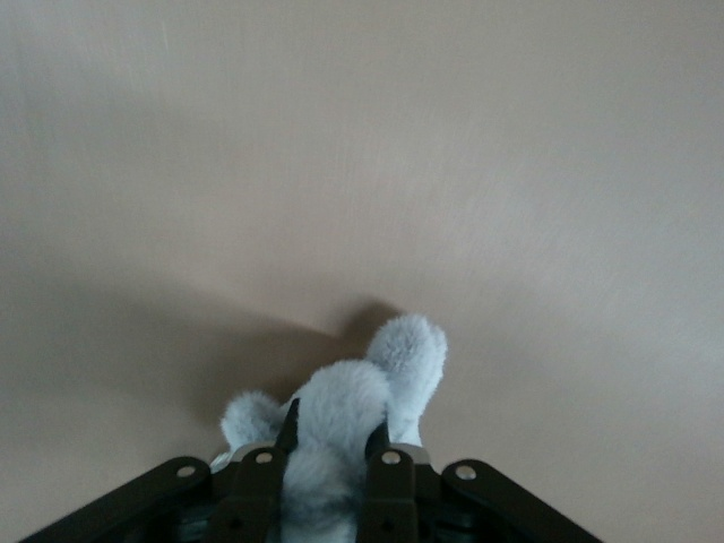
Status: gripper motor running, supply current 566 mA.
Does the camera see pixel (475, 434) at a greater distance than the small grey plush toy at (386, 362)? Answer yes or no.
yes
Distance of pixel (626, 263) from the lens in centimetres?
20.4cm
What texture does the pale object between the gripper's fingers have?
Soft and furry
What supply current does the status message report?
566 mA
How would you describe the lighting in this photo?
The lighting is dim and soft, with a shadow cast to the left of the fluffy object.
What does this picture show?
A black two-fingered gripper is positioned around a fluffy pale grey-blue object, probably a plush toy, against a plain beige-grey surface.
Range to pixel (427, 174) in centimetres?
17.5cm
How far off is pixel (102, 241) from whoever took this picture in centimetres?
15.7cm
